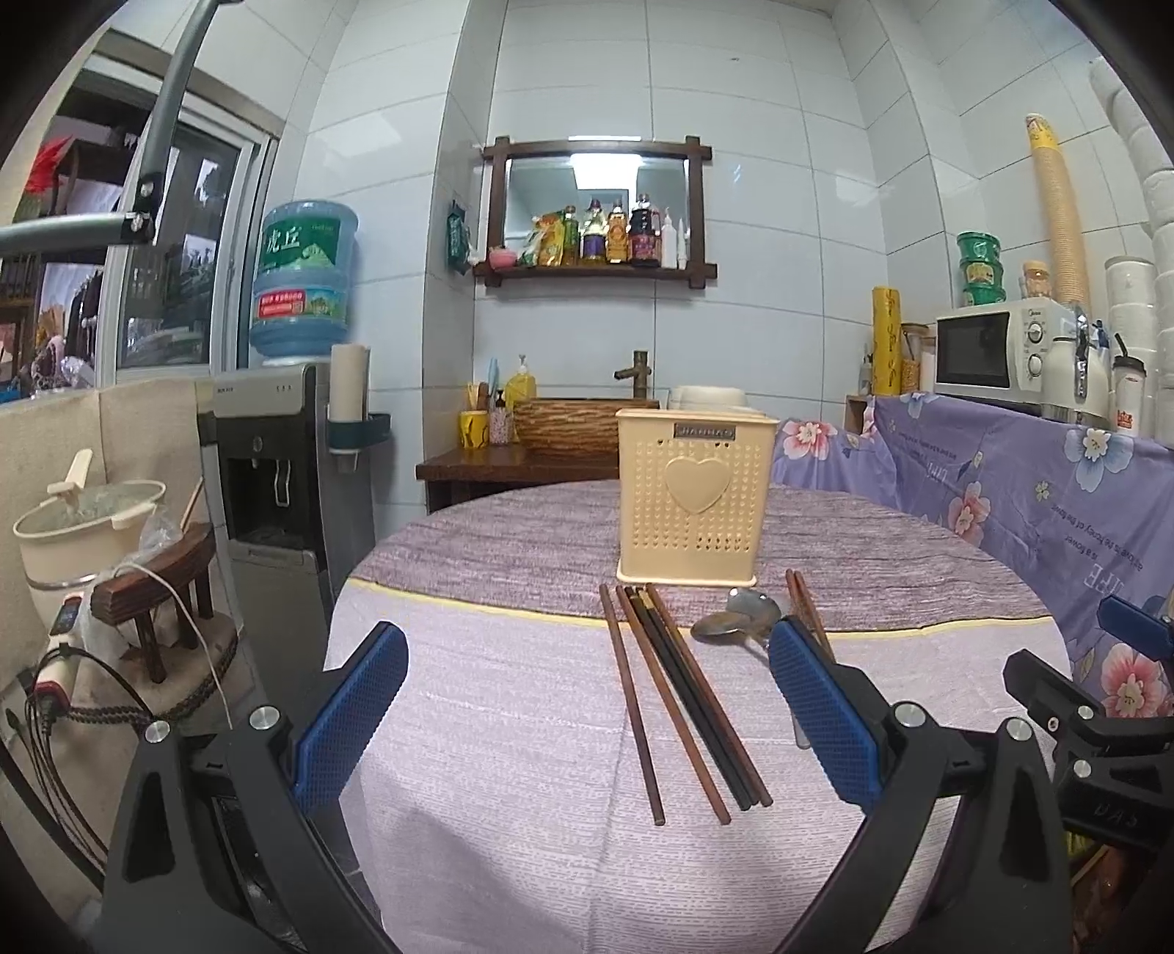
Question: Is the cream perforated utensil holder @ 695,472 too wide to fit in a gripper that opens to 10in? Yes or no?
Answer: no

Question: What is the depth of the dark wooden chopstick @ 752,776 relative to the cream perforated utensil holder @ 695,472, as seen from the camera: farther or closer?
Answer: closer

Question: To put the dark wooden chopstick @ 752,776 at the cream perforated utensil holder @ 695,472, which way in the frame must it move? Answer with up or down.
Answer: up

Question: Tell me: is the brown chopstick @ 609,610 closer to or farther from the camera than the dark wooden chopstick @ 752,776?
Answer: farther

